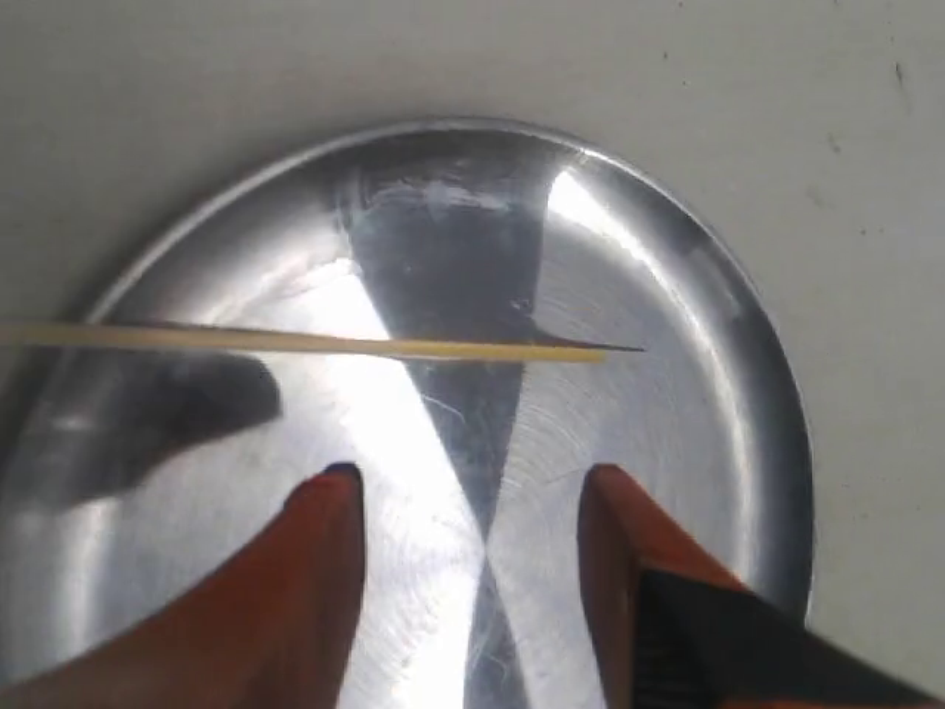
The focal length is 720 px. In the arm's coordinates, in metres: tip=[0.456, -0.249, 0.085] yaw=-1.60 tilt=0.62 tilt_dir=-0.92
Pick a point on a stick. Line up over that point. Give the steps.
Stick: pixel (324, 344)
Spot straight below the gripper: (326, 448)
Offset right in the image: about -0.001 m
Offset up in the image: about 0.027 m
Image right, in the arm's axes = (cos(yaw), sin(yaw)) = (cos(-1.60), sin(-1.60)) = (-0.029, -1.000)
Image up, in the arm's axes = (-sin(yaw), cos(yaw)) = (1.000, -0.029)
Move = offset right * image right + offset up * image up = -0.001 * (-0.029, -1.000) + 0.027 * (1.000, -0.029) = (0.027, 0.000) m
New position = tip + move = (0.456, -0.249) + (0.027, 0.000) = (0.483, -0.249) m
Length of the move = sqrt(0.027^2 + 0.000^2) = 0.027 m
Lined up already (within 0.02 m)? 0.027 >= 0.02, so no
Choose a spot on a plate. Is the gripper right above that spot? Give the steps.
Plate: pixel (694, 338)
Spot straight below the gripper: (326, 448)
Offset right in the image: about 0.127 m
Offset up in the image: about 0.029 m
Image right, in the arm's axes = (cos(yaw), sin(yaw)) = (cos(-1.60), sin(-1.60)) = (-0.029, -1.000)
Image up, in the arm's axes = (-sin(yaw), cos(yaw)) = (1.000, -0.029)
Move = offset right * image right + offset up * image up = 0.127 * (-0.029, -1.000) + 0.029 * (1.000, -0.029) = (0.025, -0.128) m
New position = tip + move = (0.456, -0.249) + (0.025, -0.128) = (0.481, -0.377) m
Length of the move = sqrt(0.025^2 + (-0.128)^2) = 0.130 m
Lined up (within 0.02 m)? 0.130 >= 0.02, so no
